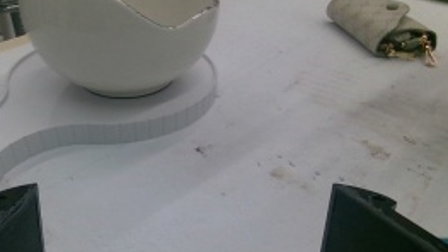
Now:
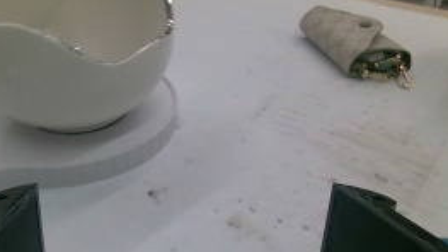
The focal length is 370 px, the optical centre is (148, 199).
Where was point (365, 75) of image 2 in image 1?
[391, 54]
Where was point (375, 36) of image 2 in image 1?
[402, 18]
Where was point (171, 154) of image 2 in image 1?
[213, 118]
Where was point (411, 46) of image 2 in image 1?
[436, 30]
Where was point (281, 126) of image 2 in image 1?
[314, 97]
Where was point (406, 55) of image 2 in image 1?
[431, 35]
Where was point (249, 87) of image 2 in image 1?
[281, 64]
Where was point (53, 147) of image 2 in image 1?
[108, 108]
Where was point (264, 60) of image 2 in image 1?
[294, 41]
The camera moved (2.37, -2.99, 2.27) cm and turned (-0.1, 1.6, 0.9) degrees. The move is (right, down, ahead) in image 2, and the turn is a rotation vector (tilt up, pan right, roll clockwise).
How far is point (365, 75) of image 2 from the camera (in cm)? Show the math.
Match in image 1: (391, 54)
Lens distortion: small
Corrected for the turn = (391, 54) rotated by (0.1, -1.6, -0.9) degrees = (374, 52)
Disparity in y = 52 − 75 = -23 px
Pixels from centre = 52 − 199 = -147 px
Depth = (focal length × move down − pixels from centre × move ahead) / disparity = (370 × (-2.99) − (-147) × 2.27) / (-23) = (-1106.3 − (-333.69)) / (-23) = -772.61 / (-23) = 33.6 cm
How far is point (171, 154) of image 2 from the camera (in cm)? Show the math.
Match in image 1: (213, 118)
Lens distortion: small
Corrected for the turn = (213, 118) rotated by (0.1, -1.6, -0.9) degrees = (201, 117)
Disparity in y = 117 − 154 = -37 px
Pixels from centre = 117 − 199 = -82 px
Depth = (focal length × move down − pixels from centre × move ahead) / disparity = (370 × (-2.99) − (-82) × 2.27) / (-37) = (-1106.3 − (-186.14)) / (-37) = -920.16 / (-37) = 24.9 cm
